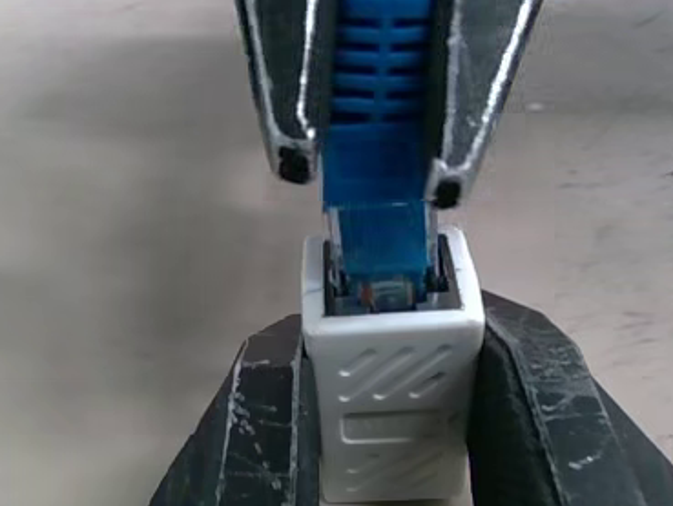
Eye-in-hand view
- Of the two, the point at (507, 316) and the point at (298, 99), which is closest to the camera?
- Closer: the point at (298, 99)
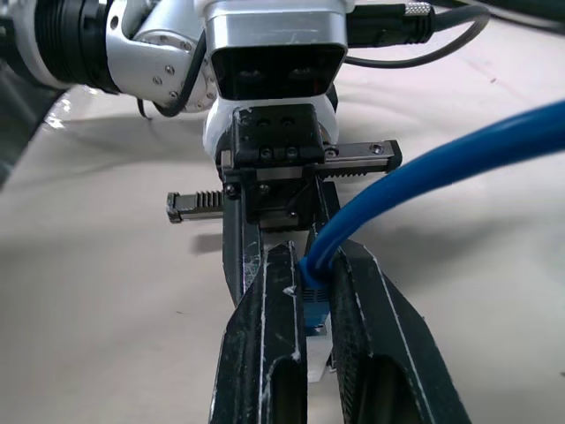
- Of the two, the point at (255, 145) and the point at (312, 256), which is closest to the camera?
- Closer: the point at (312, 256)
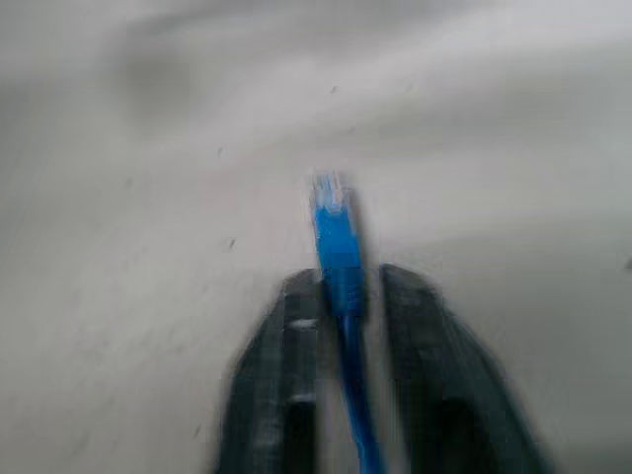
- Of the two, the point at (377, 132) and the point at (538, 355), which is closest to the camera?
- Closer: the point at (538, 355)
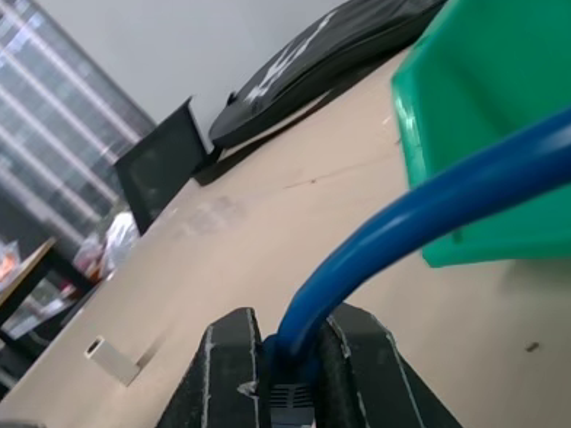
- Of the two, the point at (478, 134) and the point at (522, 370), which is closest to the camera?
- Closer: the point at (522, 370)
